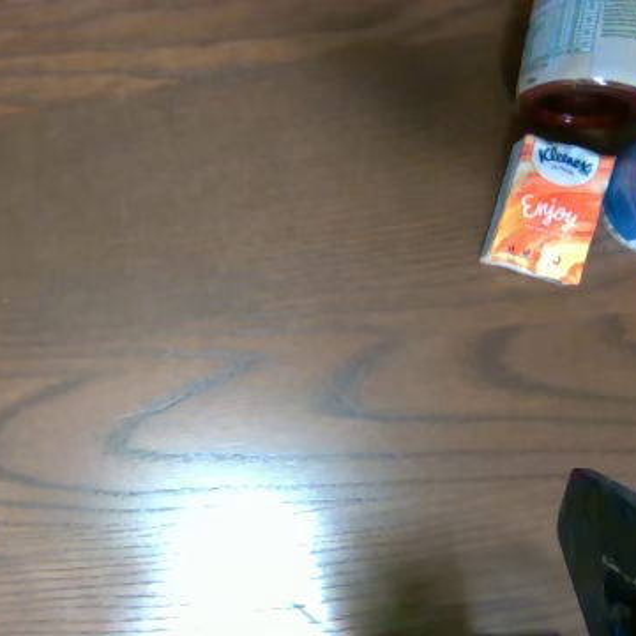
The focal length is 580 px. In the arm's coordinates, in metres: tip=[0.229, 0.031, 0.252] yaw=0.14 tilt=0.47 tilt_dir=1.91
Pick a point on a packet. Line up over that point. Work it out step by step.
Packet: at (557, 177)
Spot straight below the gripper: (305, 387)
Offset right in the picture: about 0.138 m
Offset up in the picture: about 0.119 m
Picture right, in the arm's axes = (cos(yaw), sin(yaw)) = (cos(0.14), sin(0.14)) = (0.990, 0.140)
Picture up, in the arm's axes = (-sin(yaw), cos(yaw)) = (-0.140, 0.990)
Move = offset right * picture right + offset up * picture up = 0.138 * (0.990, 0.140) + 0.119 * (-0.140, 0.990) = (0.120, 0.137) m
New position = tip + move = (0.229, 0.031) + (0.120, 0.137) = (0.349, 0.168) m
Distance to move = sqrt(0.120^2 + 0.137^2) = 0.182 m
Already lined up (within 0.02 m)? 0.182 >= 0.02, so no
